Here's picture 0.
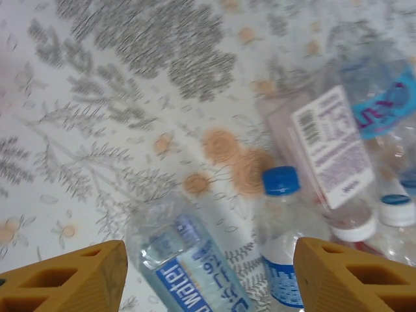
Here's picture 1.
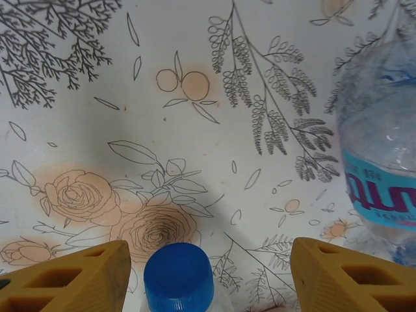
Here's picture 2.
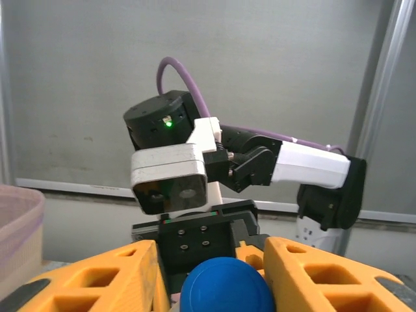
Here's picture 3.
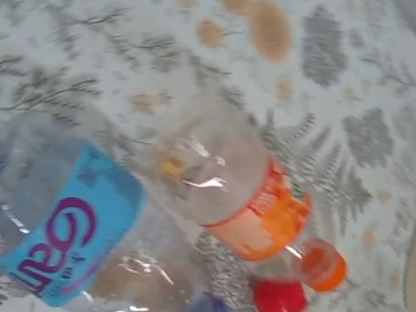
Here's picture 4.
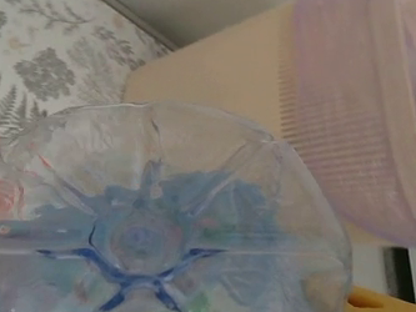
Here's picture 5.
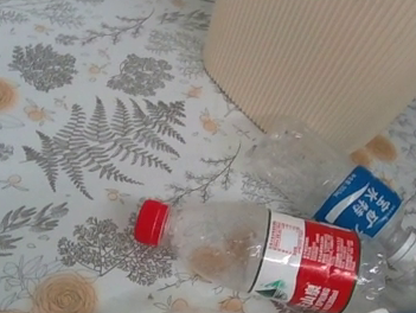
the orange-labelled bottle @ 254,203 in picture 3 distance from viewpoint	25.4 centimeters
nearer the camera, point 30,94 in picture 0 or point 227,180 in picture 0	Point 30,94 in picture 0
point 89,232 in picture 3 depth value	19.6 centimeters
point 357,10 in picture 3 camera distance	42.9 centimeters
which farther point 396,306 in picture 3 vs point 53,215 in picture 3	Point 396,306 in picture 3
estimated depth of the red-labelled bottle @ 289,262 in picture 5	30.6 centimeters
